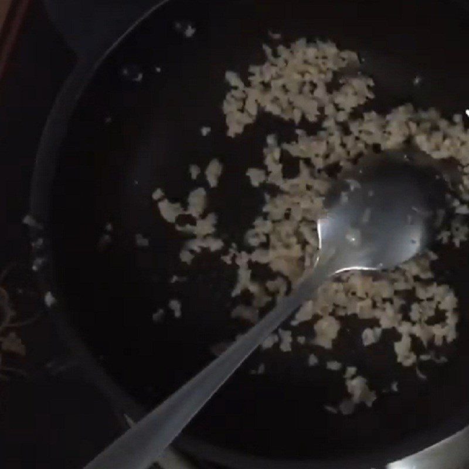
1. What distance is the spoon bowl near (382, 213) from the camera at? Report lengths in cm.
53.3cm, roughly.
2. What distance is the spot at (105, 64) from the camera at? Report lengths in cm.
54.7cm, roughly.
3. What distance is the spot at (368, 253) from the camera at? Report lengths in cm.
53.1cm, roughly.
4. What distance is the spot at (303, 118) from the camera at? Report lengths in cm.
56.6cm, roughly.
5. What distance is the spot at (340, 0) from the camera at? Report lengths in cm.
56.3cm, roughly.
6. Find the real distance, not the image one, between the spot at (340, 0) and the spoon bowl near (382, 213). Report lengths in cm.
Approximately 10.3cm.
